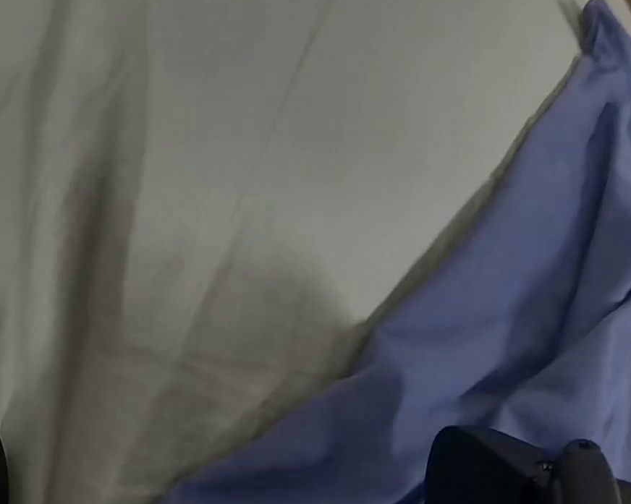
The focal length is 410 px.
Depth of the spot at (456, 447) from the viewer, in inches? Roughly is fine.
3
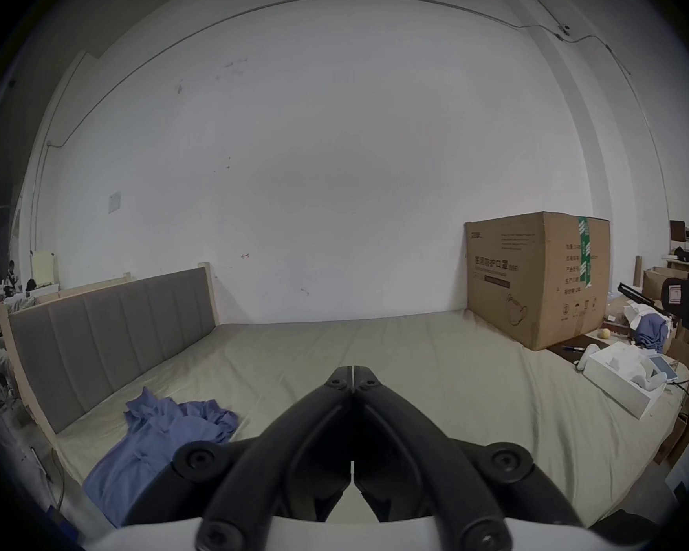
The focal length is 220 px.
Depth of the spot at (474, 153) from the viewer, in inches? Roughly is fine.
42
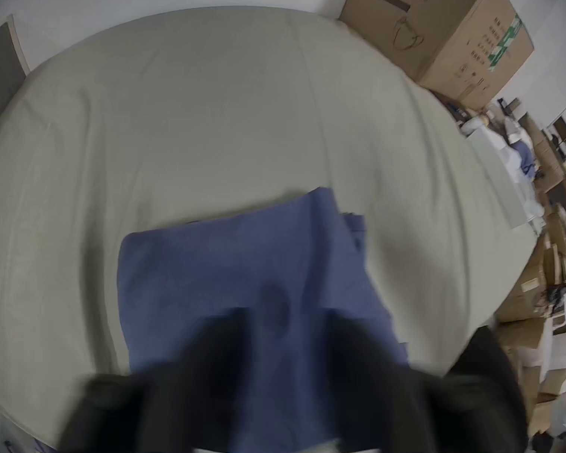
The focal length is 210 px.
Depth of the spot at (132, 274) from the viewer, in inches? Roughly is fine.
6
